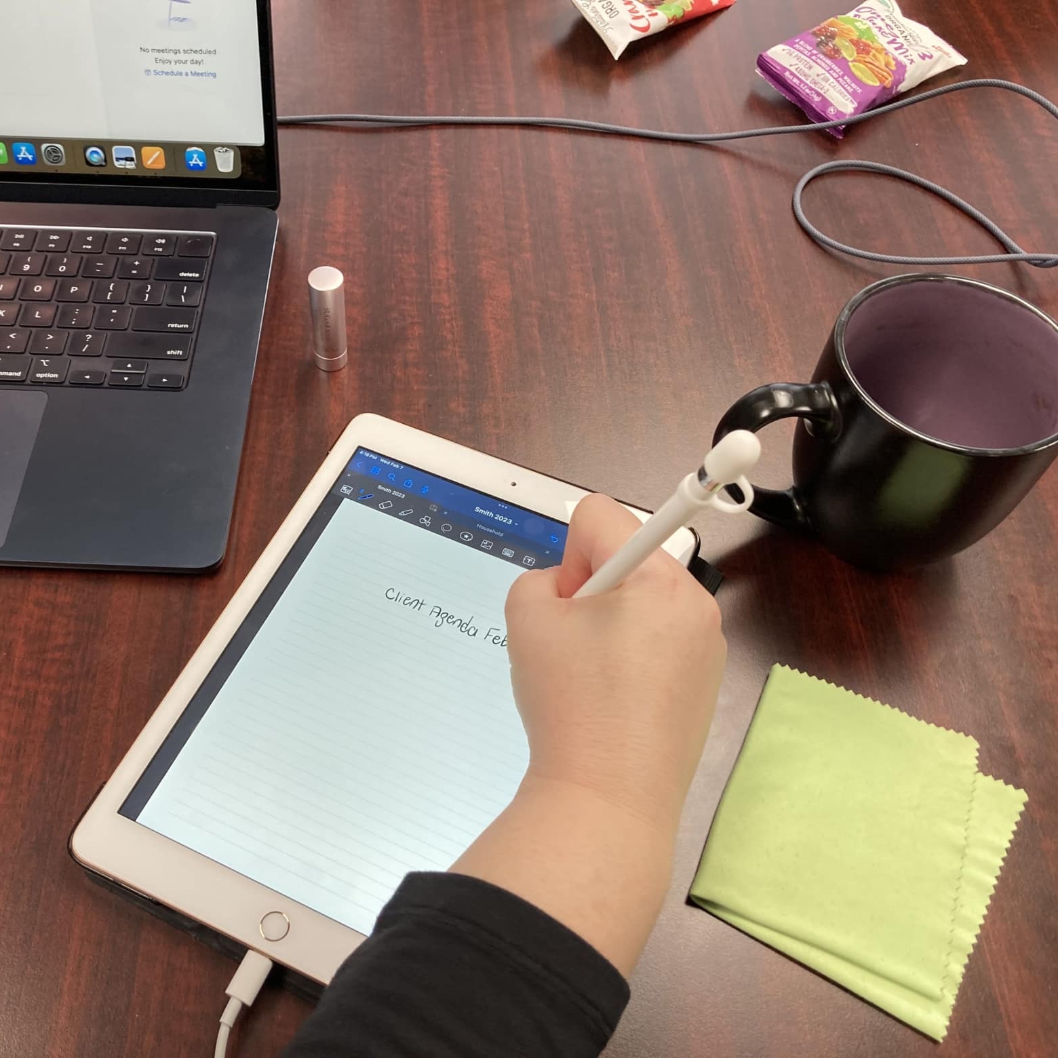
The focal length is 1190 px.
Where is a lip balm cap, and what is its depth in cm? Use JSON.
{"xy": [327, 318], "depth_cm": 57.6}
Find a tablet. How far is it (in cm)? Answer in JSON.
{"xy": [342, 702], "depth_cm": 47.7}
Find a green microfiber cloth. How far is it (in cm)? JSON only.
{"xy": [859, 845], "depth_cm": 46.2}
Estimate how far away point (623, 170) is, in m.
0.701
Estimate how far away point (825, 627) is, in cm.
52.3
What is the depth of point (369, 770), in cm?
46.3
